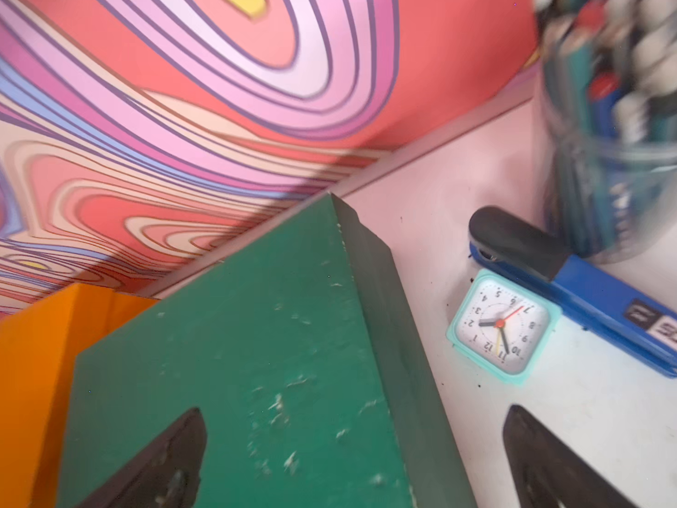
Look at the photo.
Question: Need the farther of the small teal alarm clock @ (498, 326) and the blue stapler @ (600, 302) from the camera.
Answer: The small teal alarm clock

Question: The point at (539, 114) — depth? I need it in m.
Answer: Approximately 0.143 metres

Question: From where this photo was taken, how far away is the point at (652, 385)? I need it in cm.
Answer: Approximately 18.8 centimetres

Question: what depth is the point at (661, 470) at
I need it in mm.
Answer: Approximately 177 millimetres

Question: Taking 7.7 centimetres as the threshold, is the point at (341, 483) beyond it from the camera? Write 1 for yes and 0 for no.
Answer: 1

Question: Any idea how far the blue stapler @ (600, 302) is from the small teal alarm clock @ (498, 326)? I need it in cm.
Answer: Approximately 6.2 centimetres

